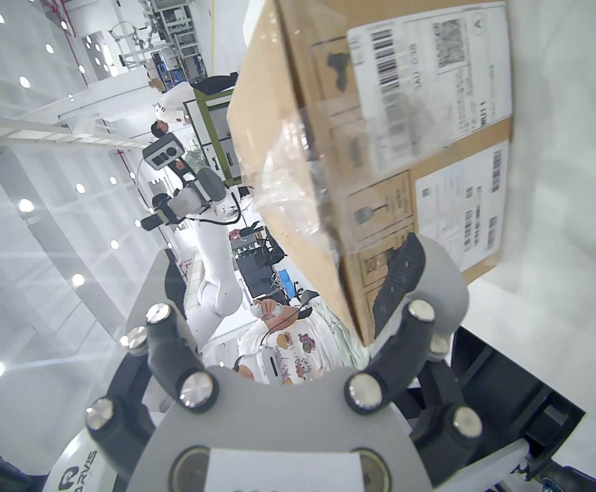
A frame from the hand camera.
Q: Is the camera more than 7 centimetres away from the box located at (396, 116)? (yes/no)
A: yes
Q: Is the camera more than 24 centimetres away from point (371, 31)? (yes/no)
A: no
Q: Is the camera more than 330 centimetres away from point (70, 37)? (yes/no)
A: yes
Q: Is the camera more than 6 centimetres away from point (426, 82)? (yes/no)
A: yes
